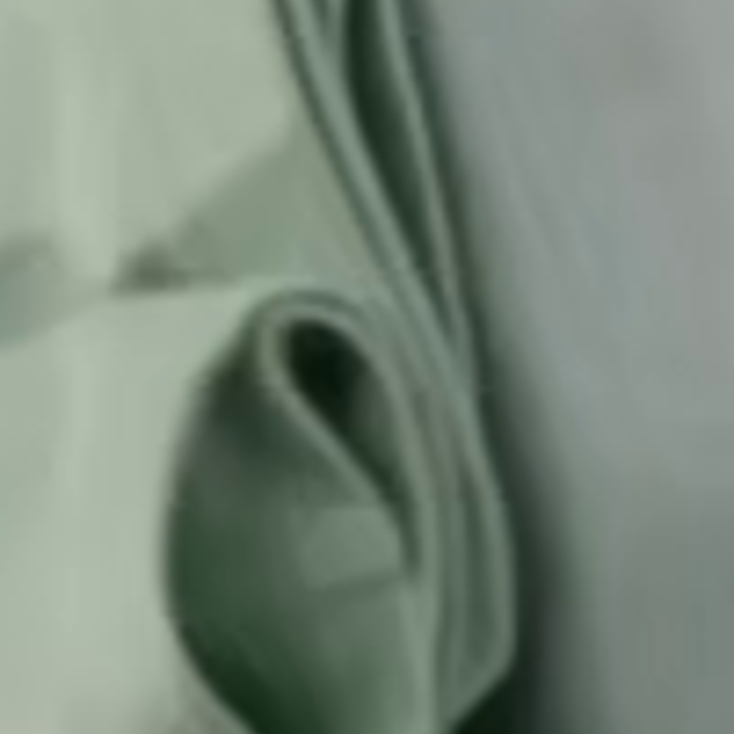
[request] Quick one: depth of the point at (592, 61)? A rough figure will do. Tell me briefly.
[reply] Estimated at 13 cm.
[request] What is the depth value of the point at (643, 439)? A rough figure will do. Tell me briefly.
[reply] About 14 cm from the camera.
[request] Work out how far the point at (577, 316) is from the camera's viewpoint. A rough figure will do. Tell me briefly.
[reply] It's 14 cm away.
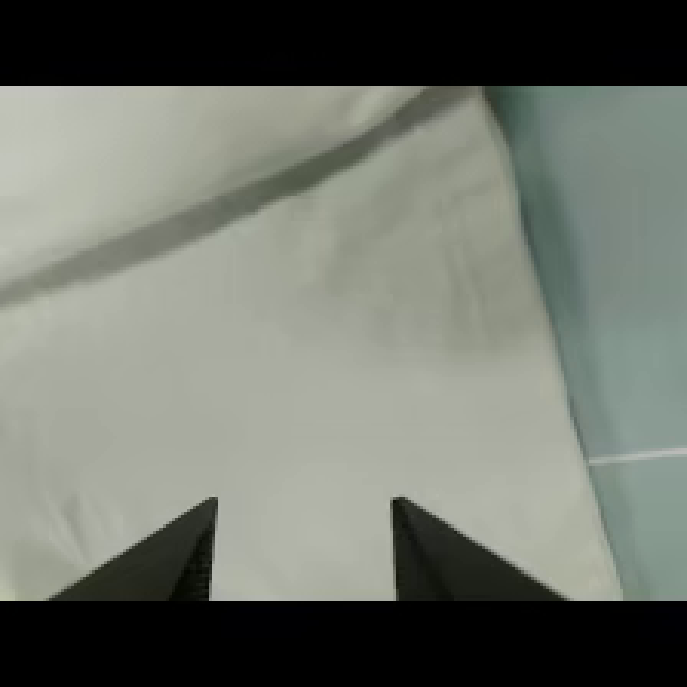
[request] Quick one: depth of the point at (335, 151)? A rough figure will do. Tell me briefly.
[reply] Estimated at 23 cm.
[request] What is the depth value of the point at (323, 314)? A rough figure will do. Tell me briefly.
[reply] About 26 cm from the camera.
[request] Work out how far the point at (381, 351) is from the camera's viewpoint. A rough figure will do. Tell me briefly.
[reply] It's 25 cm away.
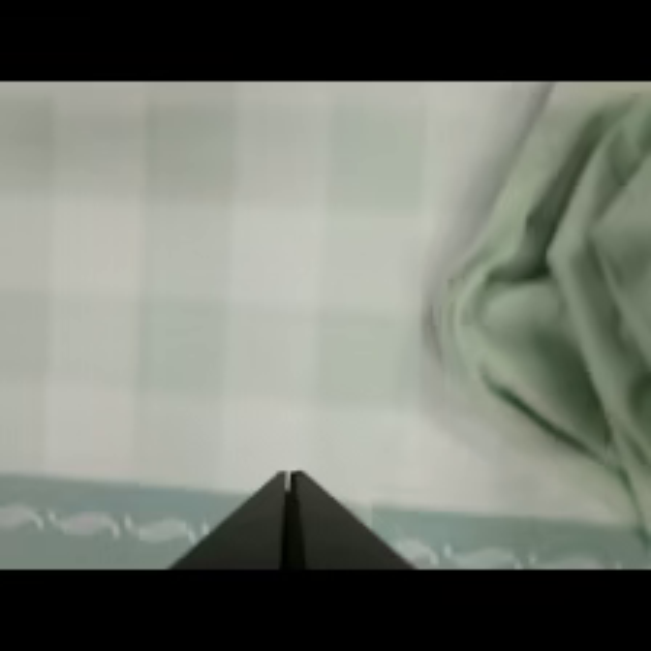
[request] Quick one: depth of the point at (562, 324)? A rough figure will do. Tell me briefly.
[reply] Estimated at 28 cm.
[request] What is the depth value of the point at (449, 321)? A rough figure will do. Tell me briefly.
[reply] About 29 cm from the camera.
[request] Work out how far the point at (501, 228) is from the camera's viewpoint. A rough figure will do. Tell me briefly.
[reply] It's 28 cm away.
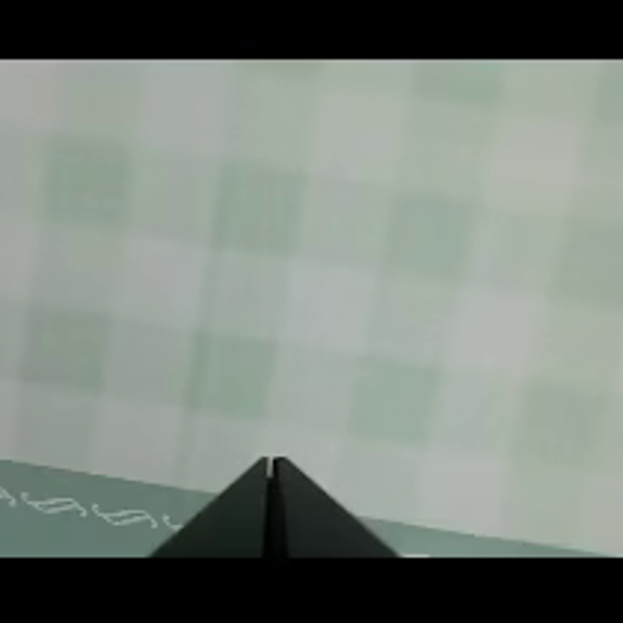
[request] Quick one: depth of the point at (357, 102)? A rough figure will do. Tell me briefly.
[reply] Estimated at 33 cm.
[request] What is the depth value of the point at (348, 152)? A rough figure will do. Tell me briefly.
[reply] About 33 cm from the camera.
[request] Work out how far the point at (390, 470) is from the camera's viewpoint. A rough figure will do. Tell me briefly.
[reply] It's 34 cm away.
